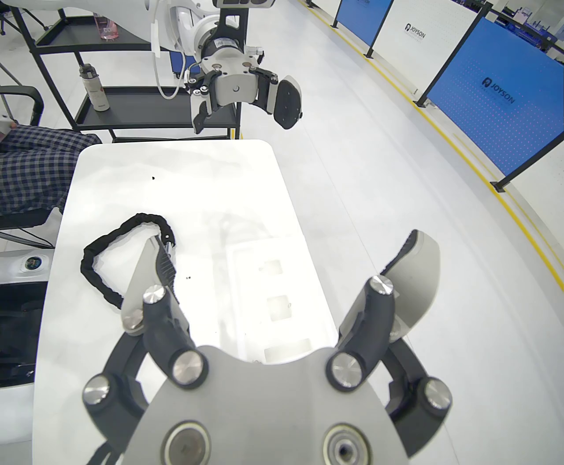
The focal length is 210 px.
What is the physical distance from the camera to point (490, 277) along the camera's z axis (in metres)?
1.347

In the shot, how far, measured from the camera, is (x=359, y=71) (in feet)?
8.726

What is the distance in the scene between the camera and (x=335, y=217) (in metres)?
1.374

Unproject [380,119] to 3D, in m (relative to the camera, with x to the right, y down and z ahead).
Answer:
(1.085, -1.065, 2.126)

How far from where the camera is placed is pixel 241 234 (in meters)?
0.558

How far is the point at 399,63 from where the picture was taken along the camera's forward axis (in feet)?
8.541

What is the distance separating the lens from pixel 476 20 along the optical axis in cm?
174.3

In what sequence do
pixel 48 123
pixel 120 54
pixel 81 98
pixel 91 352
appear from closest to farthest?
1. pixel 91 352
2. pixel 48 123
3. pixel 81 98
4. pixel 120 54

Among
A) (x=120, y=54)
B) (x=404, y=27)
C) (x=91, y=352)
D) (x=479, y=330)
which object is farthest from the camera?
(x=404, y=27)

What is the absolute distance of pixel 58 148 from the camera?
0.627 m

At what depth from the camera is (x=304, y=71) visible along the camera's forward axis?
2339 mm

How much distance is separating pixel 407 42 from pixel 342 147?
2.028 m

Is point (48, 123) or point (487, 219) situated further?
point (487, 219)

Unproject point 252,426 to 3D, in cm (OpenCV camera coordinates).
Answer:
(-0.6, 4.9, 4.7)

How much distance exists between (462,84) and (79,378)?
335.7 centimetres

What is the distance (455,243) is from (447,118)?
6.076ft

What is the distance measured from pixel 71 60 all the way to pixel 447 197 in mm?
3619

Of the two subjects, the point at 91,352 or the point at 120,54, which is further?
the point at 120,54

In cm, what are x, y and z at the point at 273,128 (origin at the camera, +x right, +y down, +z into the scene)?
(-2.5, -76.4, 171.8)

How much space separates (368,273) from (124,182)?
1.223 m

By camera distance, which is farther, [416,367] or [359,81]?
[359,81]

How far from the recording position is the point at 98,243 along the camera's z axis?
0.457 m

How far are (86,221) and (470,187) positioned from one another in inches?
103.42
